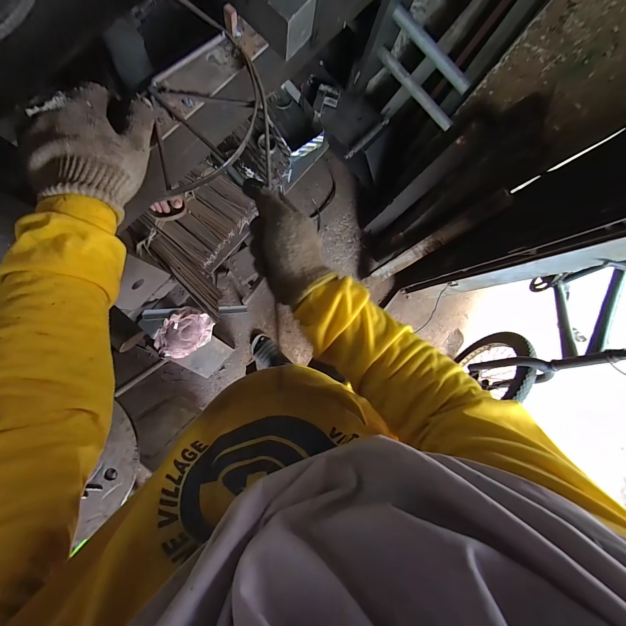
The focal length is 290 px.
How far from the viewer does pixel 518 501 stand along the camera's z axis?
163 mm

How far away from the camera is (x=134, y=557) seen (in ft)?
0.553

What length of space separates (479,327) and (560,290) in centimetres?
37.3

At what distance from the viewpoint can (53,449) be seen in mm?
211

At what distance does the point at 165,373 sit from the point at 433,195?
123.1 centimetres

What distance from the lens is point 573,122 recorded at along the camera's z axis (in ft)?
2.350

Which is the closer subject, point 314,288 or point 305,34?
point 314,288

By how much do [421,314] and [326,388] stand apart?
3.820ft

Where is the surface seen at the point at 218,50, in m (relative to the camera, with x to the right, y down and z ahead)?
(-0.109, -0.303, 0.338)

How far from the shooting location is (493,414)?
265 mm

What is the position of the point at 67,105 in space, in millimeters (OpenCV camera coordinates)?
(-226, -191, 269)

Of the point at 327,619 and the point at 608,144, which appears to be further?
the point at 608,144

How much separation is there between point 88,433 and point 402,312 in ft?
4.370

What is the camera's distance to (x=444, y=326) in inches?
56.24

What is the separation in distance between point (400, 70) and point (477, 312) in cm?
110.2

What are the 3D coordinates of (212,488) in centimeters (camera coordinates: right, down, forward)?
(-8.1, 14.0, 23.4)

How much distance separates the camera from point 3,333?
0.712 feet

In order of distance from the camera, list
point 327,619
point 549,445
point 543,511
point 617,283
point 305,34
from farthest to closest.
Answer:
1. point 617,283
2. point 305,34
3. point 549,445
4. point 543,511
5. point 327,619

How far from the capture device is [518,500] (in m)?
0.163

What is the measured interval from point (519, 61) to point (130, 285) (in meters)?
1.019

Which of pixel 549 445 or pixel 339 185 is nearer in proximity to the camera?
pixel 549 445

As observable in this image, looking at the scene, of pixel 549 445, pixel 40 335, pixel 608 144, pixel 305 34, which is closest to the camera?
pixel 40 335

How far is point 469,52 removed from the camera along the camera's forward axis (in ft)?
2.527
